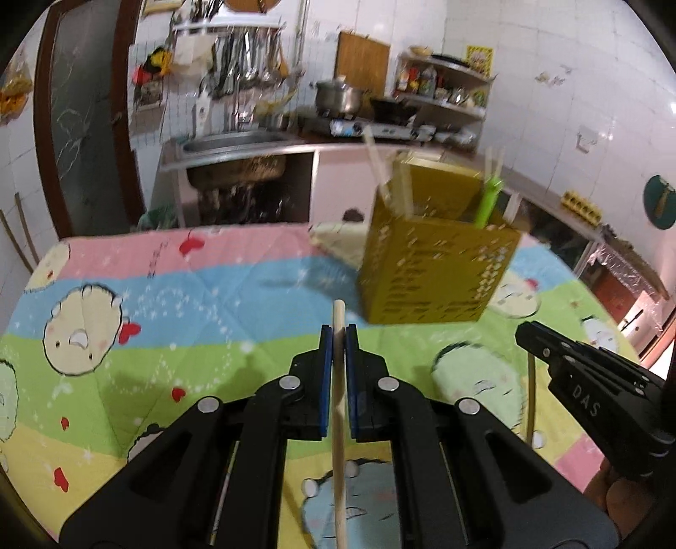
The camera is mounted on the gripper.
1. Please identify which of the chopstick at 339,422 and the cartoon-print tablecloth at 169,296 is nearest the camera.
chopstick
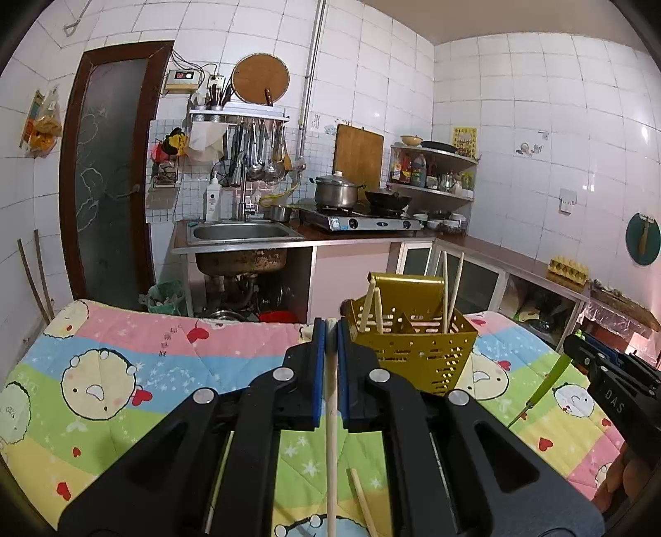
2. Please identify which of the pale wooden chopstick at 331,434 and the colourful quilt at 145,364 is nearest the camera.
pale wooden chopstick
